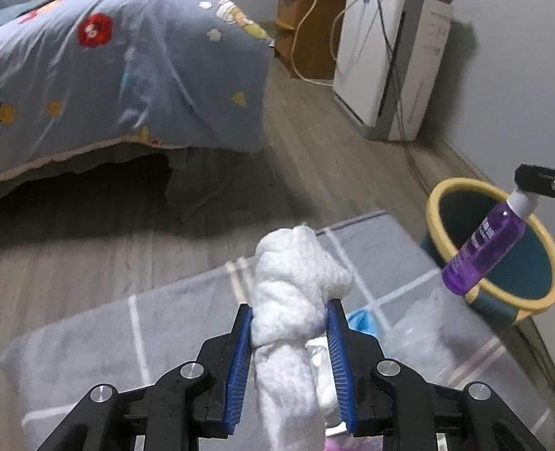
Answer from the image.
Please give distance of the spot at pixel (410, 250) from the spot at pixel (398, 140). [mm]
Answer:
Just about 831 mm.
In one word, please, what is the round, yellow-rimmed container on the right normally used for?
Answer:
Holding
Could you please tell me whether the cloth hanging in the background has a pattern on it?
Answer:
Yes, it has a colourful pattern on it.
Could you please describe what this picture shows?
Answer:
A black two-fingered gripper is over a grey cloth with pale lines, where crumpled white and colourful items lie, while a second gripper holds a purple bottle near a yellow-rimmed round container and a patterned blue-grey cloth hangs in the background.
How far away from the viewer does the grey checked table cover @ (93, 356) sit, in mm?
Answer:
It's about 251 mm away.
What's the depth of the spot at pixel (205, 298) in this frame, in mm?
Answer:
About 311 mm from the camera.
What depth would a depth sensor at the camera report for the purple bottle @ (483, 251), in mm?
Answer:
202 mm from the camera.
